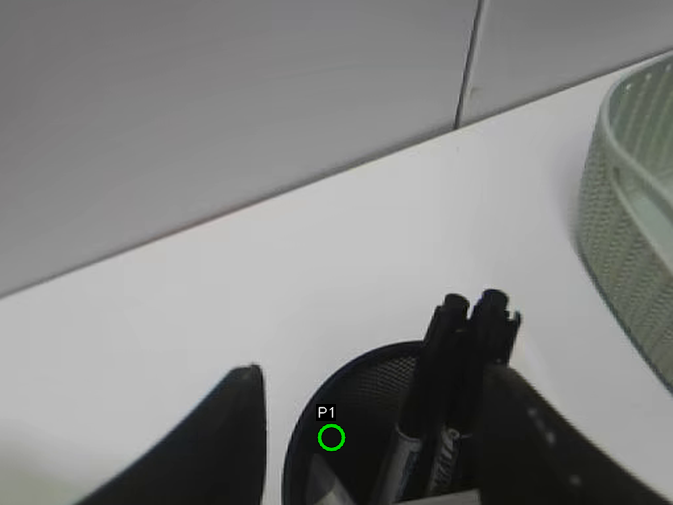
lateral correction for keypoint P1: left
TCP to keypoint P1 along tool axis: 6.2 centimeters
